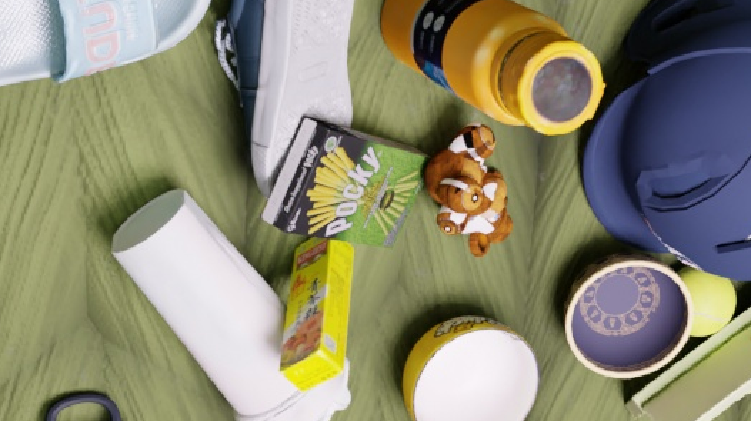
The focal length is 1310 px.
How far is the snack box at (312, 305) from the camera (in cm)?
99.8
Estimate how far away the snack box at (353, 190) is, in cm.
99.1
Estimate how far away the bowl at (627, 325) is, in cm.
115.8
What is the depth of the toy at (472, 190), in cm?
105.2
